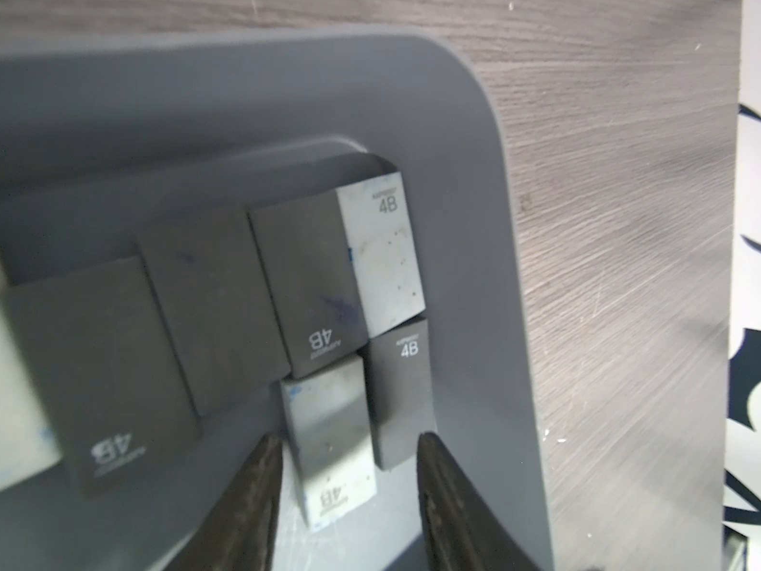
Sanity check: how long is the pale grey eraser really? Probably 42 mm.
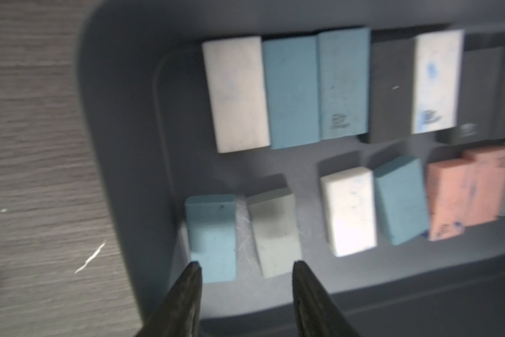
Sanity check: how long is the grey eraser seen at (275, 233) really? Probably 46 mm.
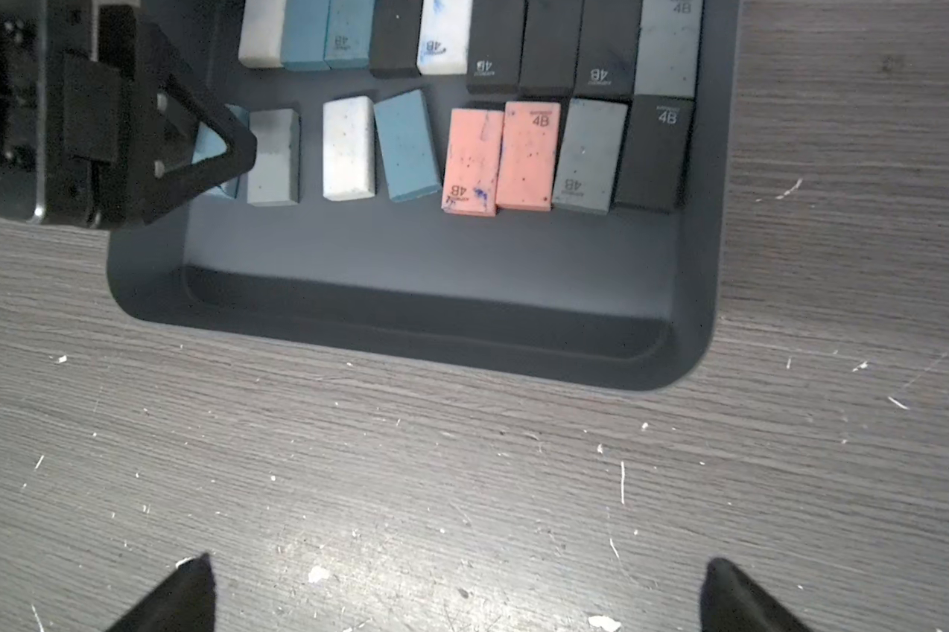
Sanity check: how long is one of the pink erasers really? Probably 46 mm.
